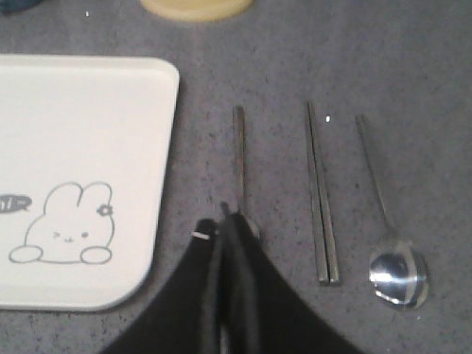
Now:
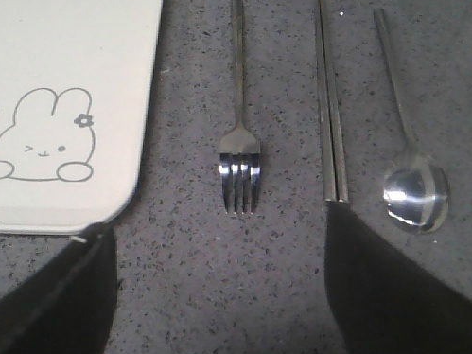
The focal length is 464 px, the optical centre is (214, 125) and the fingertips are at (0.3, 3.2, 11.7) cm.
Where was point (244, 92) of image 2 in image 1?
[245, 185]
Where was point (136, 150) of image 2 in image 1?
[150, 237]
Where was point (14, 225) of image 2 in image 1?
[41, 303]
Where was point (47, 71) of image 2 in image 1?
[74, 168]
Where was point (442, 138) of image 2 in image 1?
[420, 225]
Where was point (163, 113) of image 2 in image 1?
[174, 203]
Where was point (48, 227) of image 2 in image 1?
[71, 305]
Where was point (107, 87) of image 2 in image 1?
[126, 182]
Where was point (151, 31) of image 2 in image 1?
[165, 135]
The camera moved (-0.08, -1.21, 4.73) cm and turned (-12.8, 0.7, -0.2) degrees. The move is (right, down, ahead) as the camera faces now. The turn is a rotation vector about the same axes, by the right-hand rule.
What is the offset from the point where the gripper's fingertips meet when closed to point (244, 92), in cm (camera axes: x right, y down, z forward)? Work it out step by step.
In image 1: (245, 185)
Lens distortion: small
Without the rotation = (245, 185) rotated by (12.8, -0.7, 0.2) degrees = (239, 81)
Parallax in y = 81 - 92 = -11 px
Pixels from centre = 81 - 125 = -44 px
Depth = (focal length × move down - pixels from centre × move ahead) / parallax = (464 × (-1.21) - (-44) × 4.73) / (-11) = (-561.44 - (-208.12)) / (-11) = -353.32 / (-11) = 32.1 cm
Right of the camera = (x - centre x) × depth / focal length = (244 - 214) × 32.1 / 464 = 2.1 cm
Down from the camera = (y - centre y) × depth / focal length = (92 - 125) × 32.1 / 464 = -2.3 cm
Offset = (right, down, depth) - fingertips = (2.1, -2.3, 32.1) - (0.3, 3.2, 11.7) = (1.8, -5.5, 20.4) cm
If I closed now, would that point be between the fingertips? no
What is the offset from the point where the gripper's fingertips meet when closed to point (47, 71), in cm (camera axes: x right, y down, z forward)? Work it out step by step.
In image 1: (74, 168)
Lens distortion: small
Without the rotation = (74, 168) rotated by (12.8, -0.7, 0.2) degrees = (67, 63)
Parallax in x = 67 - 47 = 20 px
Pixels from centre = 67 - 214 = -147 px
Depth = (focal length × move right - pixels from centre × move ahead) / parallax = (464 × (-0.08) - (-147) × 4.73) / 20 = (-37.12 - (-695.31)) / 20 = 658.19 / 20 = 32.9 cm
Right of the camera = (x - centre x) × depth / focal length = (47 - 214) × 32.9 / 464 = -11.8 cm
Down from the camera = (y - centre y) × depth / focal length = (71 - 125) × 32.9 / 464 = -3.8 cm
Offset = (right, down, depth) - fingertips = (-11.8, -3.8, 32.9) - (0.3, 3.2, 11.7) = (-12.1, -7.0, 21.2) cm
If I closed now, would that point be between the fingertips? no
